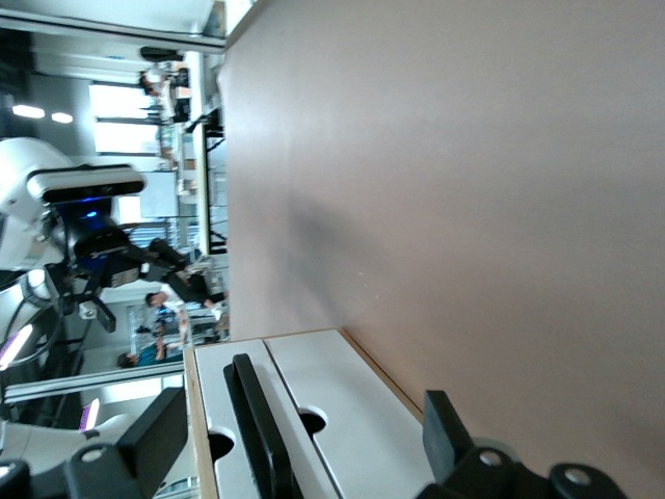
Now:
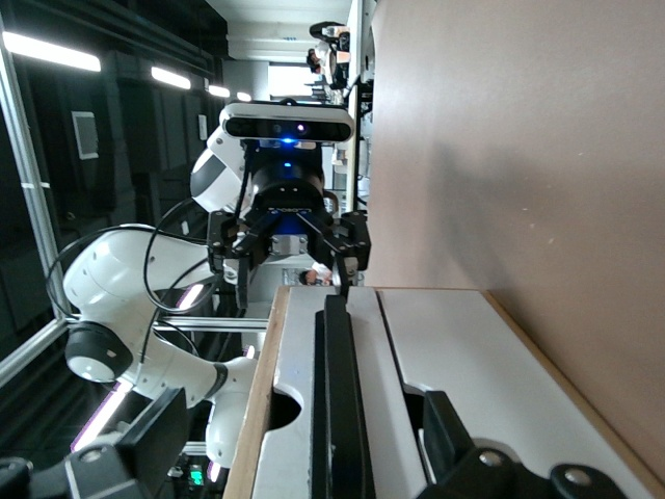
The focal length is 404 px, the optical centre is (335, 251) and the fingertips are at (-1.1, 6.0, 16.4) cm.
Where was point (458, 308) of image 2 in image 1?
[324, 345]
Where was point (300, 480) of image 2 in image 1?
[248, 483]
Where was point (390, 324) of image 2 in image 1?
[279, 367]
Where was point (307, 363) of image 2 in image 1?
[228, 407]
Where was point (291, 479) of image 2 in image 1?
[242, 484]
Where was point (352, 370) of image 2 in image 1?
[269, 406]
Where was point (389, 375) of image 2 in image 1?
[287, 405]
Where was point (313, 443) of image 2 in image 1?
[250, 459]
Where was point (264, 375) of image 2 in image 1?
[199, 423]
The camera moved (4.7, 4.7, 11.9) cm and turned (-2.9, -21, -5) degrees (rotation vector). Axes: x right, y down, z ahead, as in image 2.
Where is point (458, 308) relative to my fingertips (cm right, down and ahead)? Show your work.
Same point in image 1: (324, 345)
Lens distortion: small, but there's too little parallax to triangulate reliably
Estimated depth ≈ 34.0 cm
Right of the camera = (x - centre x) × depth / focal length = (458 - 335) × 34.0 / 404 = 10.4 cm
Down from the camera = (y - centre y) × depth / focal length = (308 - 251) × 34.0 / 404 = 4.8 cm
From the fingertips = (right, down, depth) - fingertips = (10.4, 4.8, 34.0) - (-1.1, 6.0, 16.4) = (11.5, -1.2, 17.6) cm
Between the fingers? no
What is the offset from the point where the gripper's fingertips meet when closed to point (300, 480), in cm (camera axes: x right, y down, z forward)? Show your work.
Same point in image 1: (248, 483)
Lens distortion: small
Corrected for the turn = (248, 483) rotated by (2.9, 21, 5) degrees = (380, 451)
Parallax in x = 380 - 300 = 80 px
Pixels from centre = 380 - 335 = 45 px
Depth = (focal length × move right - pixels from centre × move ahead) / parallax = (404 × 4.7 - 45 × 11.9) / 80 = (1898.8 - 535.5) / 80 = 1363.3 / 80 = 17.0 cm
Right of the camera ≈ -1.5 cm
Down from the camera ≈ 9.8 cm
From the fingertips = (right, down, depth) - fingertips = (-1.5, 9.8, 17.0) - (-1.1, 6.0, 16.4) = (-0.4, 3.8, 0.6) cm
Between the fingers? no
